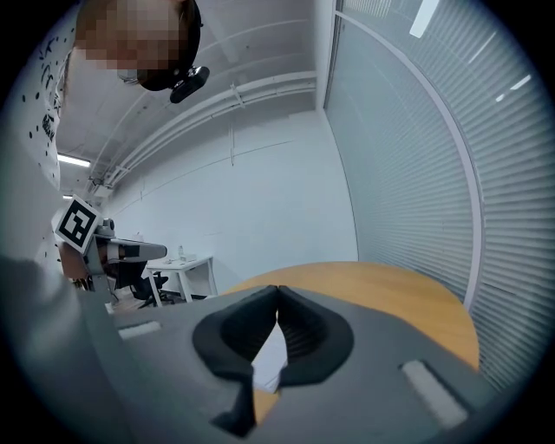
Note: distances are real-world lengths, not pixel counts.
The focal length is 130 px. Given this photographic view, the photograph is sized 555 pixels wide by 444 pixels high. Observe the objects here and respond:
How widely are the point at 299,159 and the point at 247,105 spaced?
4.811ft

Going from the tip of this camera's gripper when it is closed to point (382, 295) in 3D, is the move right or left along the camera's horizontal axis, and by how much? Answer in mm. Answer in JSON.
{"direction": "right", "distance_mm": 401}

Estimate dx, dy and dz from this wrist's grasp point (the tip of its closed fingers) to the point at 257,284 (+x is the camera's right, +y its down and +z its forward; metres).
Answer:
(-0.114, 0.311, 0.598)

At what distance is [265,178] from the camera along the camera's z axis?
1.722 m

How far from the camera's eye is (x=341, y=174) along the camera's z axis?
4.459 ft

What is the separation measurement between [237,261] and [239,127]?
2091 millimetres

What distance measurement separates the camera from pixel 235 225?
1778 mm

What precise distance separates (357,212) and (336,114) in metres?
1.032

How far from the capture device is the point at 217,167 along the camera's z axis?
6.093 ft

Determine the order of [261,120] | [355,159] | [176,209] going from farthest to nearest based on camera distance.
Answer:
[176,209] → [261,120] → [355,159]

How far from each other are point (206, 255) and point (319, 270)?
5.781 ft

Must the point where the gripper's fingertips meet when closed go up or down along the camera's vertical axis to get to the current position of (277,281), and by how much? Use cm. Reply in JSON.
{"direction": "down", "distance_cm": 29.5}

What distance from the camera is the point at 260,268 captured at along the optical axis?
1704 millimetres

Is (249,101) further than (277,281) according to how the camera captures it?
Yes

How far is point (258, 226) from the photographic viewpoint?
172.1cm

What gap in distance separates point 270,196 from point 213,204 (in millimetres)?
891

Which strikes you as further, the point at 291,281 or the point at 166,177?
the point at 166,177

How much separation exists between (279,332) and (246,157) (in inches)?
78.26

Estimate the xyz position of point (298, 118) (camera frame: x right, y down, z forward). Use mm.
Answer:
(308, -1542, 1658)

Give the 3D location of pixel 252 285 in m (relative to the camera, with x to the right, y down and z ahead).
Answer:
(-0.143, 0.366, 0.685)

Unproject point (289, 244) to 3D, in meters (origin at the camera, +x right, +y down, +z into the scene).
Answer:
(0.141, 0.297, 1.649)

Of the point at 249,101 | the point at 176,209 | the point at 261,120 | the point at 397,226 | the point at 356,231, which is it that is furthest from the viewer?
the point at 176,209

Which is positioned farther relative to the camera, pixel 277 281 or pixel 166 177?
pixel 166 177

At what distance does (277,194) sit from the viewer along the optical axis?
1687mm

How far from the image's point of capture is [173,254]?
1992mm

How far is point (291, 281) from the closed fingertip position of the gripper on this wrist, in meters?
0.650

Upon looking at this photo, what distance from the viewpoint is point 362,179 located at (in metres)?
0.942
